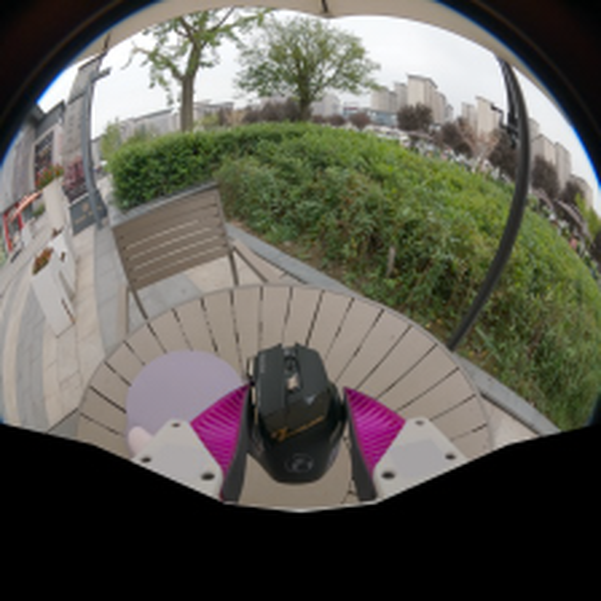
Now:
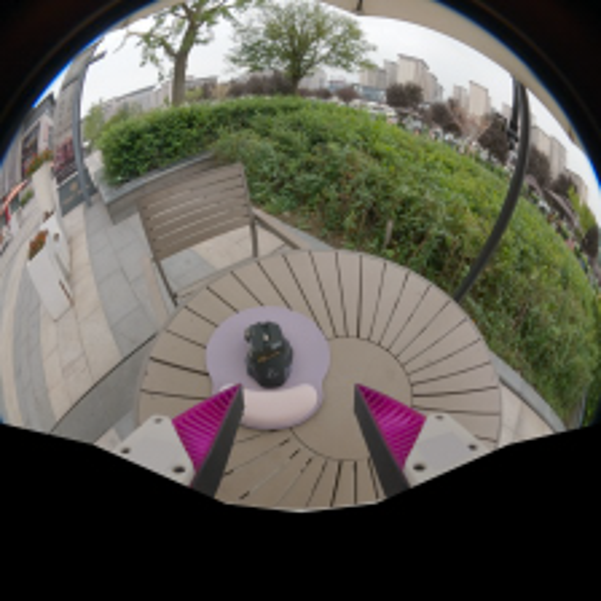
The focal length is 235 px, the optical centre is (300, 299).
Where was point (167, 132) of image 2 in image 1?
[172, 159]
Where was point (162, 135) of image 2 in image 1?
[167, 162]
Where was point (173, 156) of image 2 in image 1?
[179, 183]
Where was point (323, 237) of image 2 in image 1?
[323, 267]
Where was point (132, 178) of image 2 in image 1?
[139, 204]
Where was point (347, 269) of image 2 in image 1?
[299, 307]
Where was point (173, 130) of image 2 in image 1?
[178, 156]
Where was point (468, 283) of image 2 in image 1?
[474, 311]
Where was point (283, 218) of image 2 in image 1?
[282, 248]
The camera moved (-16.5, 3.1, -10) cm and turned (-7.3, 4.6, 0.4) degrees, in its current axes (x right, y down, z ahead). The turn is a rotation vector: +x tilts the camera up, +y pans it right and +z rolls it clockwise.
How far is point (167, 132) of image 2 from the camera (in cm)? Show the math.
In image 1: (172, 159)
Lens distortion: too large to triangulate
Depth ~ 209.3 cm
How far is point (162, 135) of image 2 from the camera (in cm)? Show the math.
In image 1: (167, 162)
Lens distortion: too large to triangulate
Depth ~ 205.9 cm
